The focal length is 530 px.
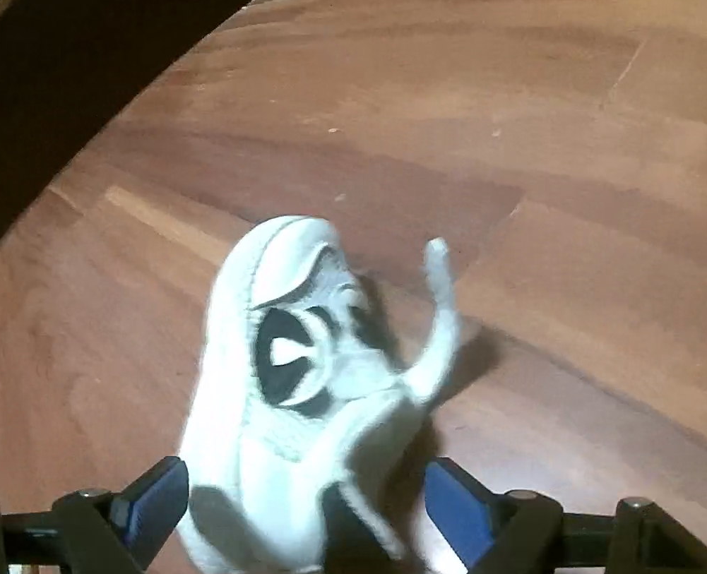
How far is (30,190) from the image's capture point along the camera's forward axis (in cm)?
65.6

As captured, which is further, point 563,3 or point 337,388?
point 563,3

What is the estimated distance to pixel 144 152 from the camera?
536 millimetres

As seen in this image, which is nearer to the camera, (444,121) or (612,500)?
(612,500)

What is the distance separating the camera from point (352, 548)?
18.1cm

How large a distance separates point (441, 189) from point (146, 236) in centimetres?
24.9

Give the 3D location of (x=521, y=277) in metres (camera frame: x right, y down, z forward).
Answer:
(0.076, -0.006, 0.230)

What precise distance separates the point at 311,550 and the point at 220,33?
0.773 meters

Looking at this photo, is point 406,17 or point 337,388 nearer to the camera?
point 337,388

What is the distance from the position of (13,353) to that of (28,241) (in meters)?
0.214

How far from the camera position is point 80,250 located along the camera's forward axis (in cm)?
46.1

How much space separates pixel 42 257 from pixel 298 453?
19.57 inches

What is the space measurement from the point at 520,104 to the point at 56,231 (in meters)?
0.492

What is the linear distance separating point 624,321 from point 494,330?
5.7cm

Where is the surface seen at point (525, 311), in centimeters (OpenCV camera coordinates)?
(7.4, 0.9, 21.8)

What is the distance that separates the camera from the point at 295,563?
5.42 inches

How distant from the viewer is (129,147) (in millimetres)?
572

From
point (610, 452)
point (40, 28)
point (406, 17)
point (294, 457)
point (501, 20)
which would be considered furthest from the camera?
point (40, 28)

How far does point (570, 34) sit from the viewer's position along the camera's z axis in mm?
335

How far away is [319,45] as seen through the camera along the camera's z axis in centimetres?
49.8

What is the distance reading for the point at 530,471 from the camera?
176 mm

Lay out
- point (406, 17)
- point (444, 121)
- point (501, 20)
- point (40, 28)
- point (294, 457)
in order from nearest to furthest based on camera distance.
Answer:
point (294, 457), point (444, 121), point (501, 20), point (406, 17), point (40, 28)

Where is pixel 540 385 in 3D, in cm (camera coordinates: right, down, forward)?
(7.4, 3.7, 19.5)
